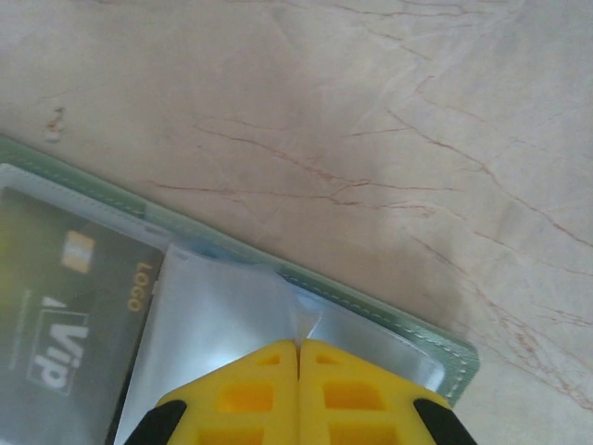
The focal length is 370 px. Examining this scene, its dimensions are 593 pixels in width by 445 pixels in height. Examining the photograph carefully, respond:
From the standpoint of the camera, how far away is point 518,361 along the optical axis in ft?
0.324

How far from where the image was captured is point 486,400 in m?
0.103

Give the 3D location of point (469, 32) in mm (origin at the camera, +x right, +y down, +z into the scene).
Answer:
(41, -44, 84)

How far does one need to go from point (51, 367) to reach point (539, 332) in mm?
143

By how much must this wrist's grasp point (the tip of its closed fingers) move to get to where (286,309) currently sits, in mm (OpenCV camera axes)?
(-3, -12, 4)

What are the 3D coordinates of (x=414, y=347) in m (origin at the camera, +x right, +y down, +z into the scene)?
(0.034, 0.034, 0.100)

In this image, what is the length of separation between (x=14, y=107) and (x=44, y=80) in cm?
1.3

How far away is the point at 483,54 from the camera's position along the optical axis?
8.4 cm

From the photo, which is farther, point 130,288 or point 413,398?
point 130,288

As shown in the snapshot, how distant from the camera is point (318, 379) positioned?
0.070 meters

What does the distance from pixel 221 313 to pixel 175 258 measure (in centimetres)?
2.0

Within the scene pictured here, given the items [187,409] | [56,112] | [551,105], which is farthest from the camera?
[56,112]

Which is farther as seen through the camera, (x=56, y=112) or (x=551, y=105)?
(x=56, y=112)

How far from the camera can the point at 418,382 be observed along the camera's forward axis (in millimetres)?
101

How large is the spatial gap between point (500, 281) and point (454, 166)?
3.3 centimetres

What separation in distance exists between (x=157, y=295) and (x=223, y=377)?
42 millimetres

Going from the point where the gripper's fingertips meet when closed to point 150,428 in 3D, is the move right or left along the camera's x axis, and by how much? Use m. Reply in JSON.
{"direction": "left", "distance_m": 0.024}

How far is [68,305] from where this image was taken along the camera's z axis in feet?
0.357

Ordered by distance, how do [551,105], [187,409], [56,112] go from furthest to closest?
[56,112] > [551,105] > [187,409]

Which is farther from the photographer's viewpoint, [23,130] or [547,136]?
[23,130]

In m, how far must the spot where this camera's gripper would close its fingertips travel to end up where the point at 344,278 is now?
0.025

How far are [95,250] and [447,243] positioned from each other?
0.323 feet

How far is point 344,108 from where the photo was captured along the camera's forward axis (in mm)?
92

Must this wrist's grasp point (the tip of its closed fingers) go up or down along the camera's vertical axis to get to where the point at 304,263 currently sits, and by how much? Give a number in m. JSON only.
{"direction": "up", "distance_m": 0.024}

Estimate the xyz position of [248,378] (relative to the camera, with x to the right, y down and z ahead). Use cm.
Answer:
(-0.9, 3.1, 7.1)

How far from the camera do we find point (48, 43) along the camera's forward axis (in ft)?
0.329

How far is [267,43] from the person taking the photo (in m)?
0.091
